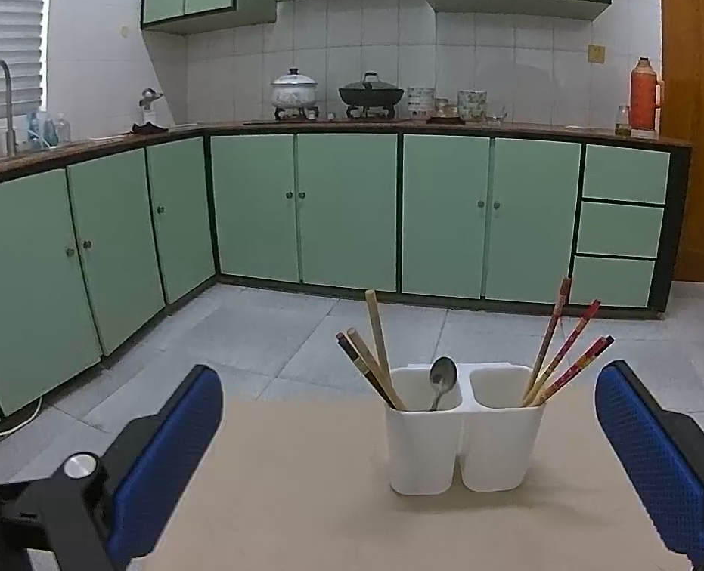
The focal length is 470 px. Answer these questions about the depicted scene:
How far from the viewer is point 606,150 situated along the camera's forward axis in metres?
1.531

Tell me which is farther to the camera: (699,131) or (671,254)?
(699,131)

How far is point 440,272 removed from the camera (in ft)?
6.382

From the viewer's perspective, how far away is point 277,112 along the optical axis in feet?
6.957

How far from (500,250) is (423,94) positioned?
0.723 m

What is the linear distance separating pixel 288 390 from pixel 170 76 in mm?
1986

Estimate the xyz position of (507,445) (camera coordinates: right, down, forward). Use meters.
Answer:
(0.143, 0.156, 0.405)

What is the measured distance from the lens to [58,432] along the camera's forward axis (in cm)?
119.3

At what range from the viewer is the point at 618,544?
341 mm

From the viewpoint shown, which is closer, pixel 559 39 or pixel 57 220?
pixel 57 220

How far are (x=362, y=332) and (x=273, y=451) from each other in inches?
52.00

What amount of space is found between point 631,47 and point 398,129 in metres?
1.287

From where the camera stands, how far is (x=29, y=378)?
3.996ft

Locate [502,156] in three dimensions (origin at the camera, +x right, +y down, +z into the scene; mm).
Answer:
(579, -495, 1676)

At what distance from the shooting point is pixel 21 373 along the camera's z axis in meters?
1.187

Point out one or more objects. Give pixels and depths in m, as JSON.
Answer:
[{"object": "pale tiled floor", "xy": [273, 337], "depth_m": 1.796}, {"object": "dark counter", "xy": [484, 129], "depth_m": 1.658}, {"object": "white two-compartment holder", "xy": [463, 436], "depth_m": 0.411}, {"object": "white pot", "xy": [293, 90], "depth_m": 2.041}, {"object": "black wok", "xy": [371, 94], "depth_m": 1.935}, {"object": "orange thermos", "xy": [643, 94], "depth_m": 1.536}]

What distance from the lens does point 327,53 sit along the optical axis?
2241 millimetres

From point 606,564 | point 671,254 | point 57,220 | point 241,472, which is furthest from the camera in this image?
point 671,254
